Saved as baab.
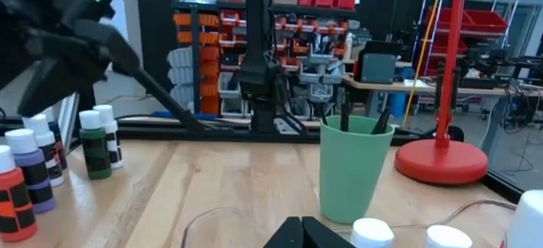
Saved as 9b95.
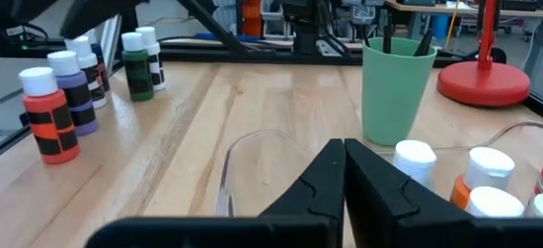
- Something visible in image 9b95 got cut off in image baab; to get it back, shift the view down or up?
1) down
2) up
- 1
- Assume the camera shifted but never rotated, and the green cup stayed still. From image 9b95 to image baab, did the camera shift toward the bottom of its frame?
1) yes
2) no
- 2
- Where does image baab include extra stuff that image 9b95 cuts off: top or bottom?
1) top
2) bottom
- 1
